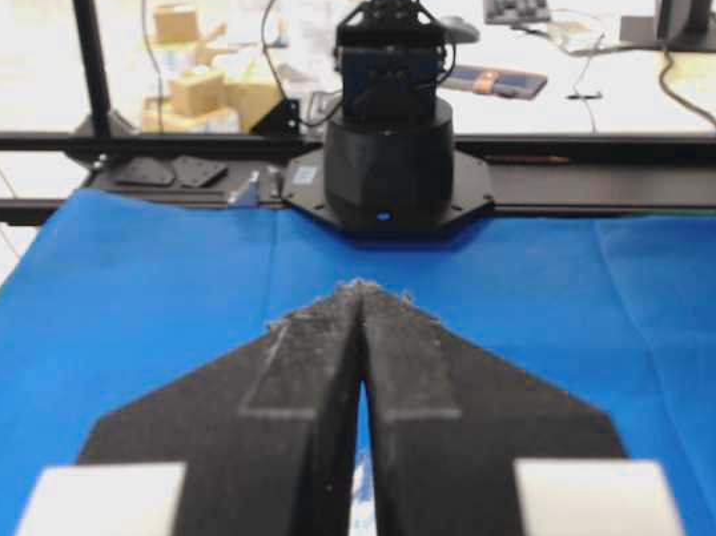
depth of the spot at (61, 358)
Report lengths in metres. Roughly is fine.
About 0.63 m
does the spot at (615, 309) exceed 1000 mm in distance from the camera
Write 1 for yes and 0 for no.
0
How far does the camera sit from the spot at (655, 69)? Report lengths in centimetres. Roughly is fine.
About 129 cm
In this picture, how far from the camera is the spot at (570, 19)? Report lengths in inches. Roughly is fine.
About 60 in
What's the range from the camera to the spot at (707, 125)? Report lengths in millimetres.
About 1096 mm
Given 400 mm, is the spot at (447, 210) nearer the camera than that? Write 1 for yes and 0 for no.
0
